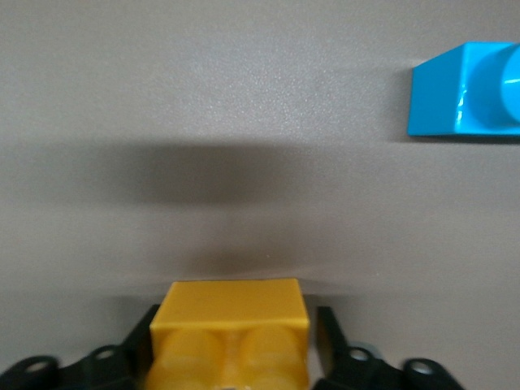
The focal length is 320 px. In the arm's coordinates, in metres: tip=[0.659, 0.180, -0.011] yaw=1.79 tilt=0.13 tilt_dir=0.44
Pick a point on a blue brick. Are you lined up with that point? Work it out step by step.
Blue brick: pixel (466, 90)
Where the gripper would land: (242, 317)
Gap right in the picture ≈ 0.081 m
Gap up in the picture ≈ 0.108 m
Picture right, in the arm's axes = (cos(yaw), sin(yaw)) = (cos(1.79), sin(1.79)) = (-0.217, 0.976)
Picture up, in the arm's axes = (-sin(yaw), cos(yaw)) = (-0.976, -0.217)
Move = gap right × picture right + gap up × picture up = 0.081 × (-0.217, 0.976) + 0.108 × (-0.976, -0.217) = (-0.123, 0.056) m
New position = tip + move = (0.659, 0.180) + (-0.123, 0.056) = (0.536, 0.236) m
Length of the move = √((-0.123)² + 0.056²) = 0.135 m
Lined up (within 0.02 m)? 0.135 ≥ 0.02, so no
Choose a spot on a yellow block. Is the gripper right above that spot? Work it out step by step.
Yellow block: pixel (231, 336)
Where the gripper would land: (242, 317)
Gap right in the picture ≈ -0.002 m
Gap up in the picture ≈ 0.018 m (measured parallel to the ground, though from here the point appears below the landing spot)
Picture right, in the arm's axes = (cos(yaw), sin(yaw)) = (cos(1.79), sin(1.79)) = (-0.217, 0.976)
Picture up, in the arm's axes = (-sin(yaw), cos(yaw)) = (-0.976, -0.217)
Move = gap right × picture right + gap up × picture up = -0.002 × (-0.217, 0.976) + 0.018 × (-0.976, -0.217) = (-0.017, -0.006) m
New position = tip + move = (0.659, 0.180) + (-0.017, -0.006) = (0.642, 0.174) m
Length of the move = √((-0.017)² + (-0.006)²) = 0.018 m
Lined up (within 0.02 m)? 0.018 < 0.02, so yes
